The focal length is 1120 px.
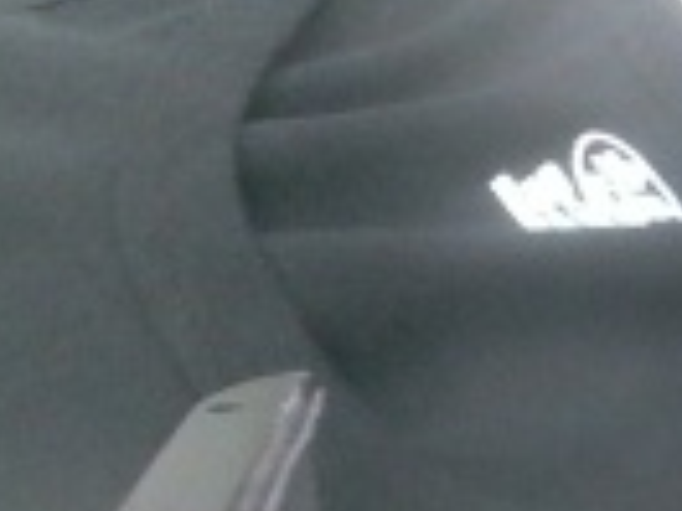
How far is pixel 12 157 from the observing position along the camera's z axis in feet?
0.598

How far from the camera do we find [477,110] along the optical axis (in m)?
0.180

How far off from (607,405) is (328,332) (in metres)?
0.037

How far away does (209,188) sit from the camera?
0.173 m

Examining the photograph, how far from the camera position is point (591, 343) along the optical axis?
14.5cm

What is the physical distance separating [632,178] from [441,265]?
1.56 inches

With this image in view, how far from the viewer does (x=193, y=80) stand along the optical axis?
7.47 inches

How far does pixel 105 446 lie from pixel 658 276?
0.249 feet

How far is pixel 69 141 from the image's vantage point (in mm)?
184

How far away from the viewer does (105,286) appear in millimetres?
164

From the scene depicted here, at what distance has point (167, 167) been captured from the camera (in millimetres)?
177

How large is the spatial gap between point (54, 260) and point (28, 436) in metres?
0.034

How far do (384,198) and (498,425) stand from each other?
49 millimetres

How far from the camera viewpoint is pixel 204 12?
0.201 metres

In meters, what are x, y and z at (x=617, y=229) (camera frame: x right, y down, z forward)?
(0.040, -0.004, 0.160)

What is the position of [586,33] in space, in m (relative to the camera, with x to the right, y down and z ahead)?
(0.042, -0.037, 0.192)

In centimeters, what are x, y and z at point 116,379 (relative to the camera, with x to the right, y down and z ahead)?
(-2.9, 1.6, 14.9)
